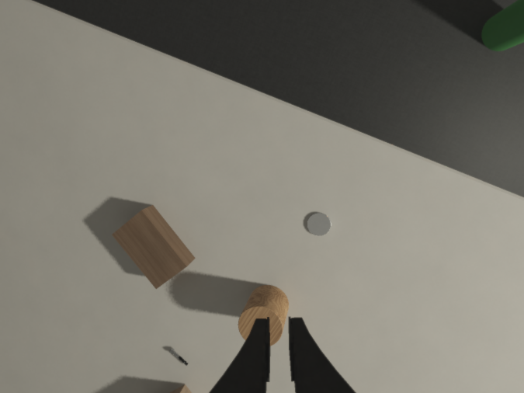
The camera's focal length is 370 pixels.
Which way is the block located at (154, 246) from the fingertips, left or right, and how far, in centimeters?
Left 10 cm
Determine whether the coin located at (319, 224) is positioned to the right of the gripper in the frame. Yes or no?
Yes
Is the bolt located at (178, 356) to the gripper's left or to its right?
Left
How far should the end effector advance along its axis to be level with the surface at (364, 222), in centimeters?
14 cm
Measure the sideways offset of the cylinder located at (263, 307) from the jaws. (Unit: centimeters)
Left 1 cm
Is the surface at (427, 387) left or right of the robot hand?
Right
